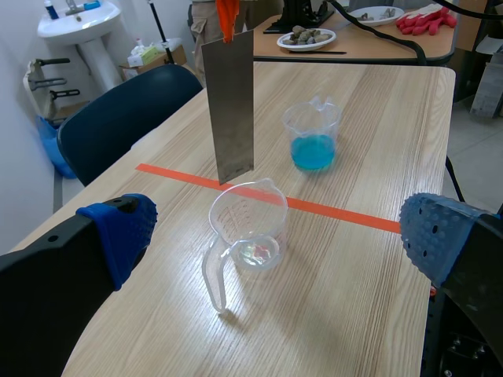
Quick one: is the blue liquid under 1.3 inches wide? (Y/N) N
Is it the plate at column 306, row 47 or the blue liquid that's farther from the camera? the plate
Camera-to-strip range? 17.5 inches
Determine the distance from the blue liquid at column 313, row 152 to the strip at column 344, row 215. 4.7 inches
